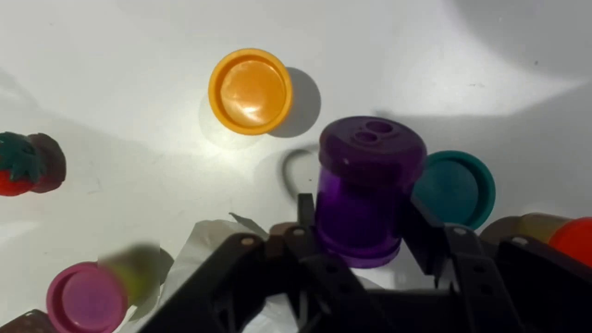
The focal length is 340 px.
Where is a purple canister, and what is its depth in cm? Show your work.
Location: (373, 149)
Edges: (319, 180), (403, 201)
Size in the image = √((403 − 319)² + (201 − 180)²) = 87 px
Actual size ≈ 3.6 cm
Distance from the camera = focal length × actual size ÷ size in the image = 340 × 3.6 ÷ 87 = 14.1 cm
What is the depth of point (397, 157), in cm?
12.8
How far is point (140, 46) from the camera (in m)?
0.256
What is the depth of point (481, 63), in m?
0.242
